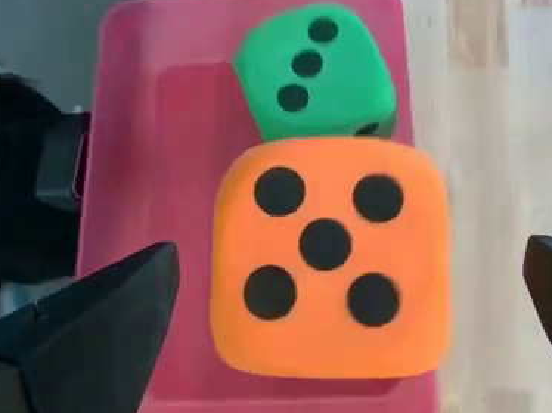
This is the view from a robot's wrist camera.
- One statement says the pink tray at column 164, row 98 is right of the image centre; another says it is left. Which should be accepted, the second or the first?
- the second
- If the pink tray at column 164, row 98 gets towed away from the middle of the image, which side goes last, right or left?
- right
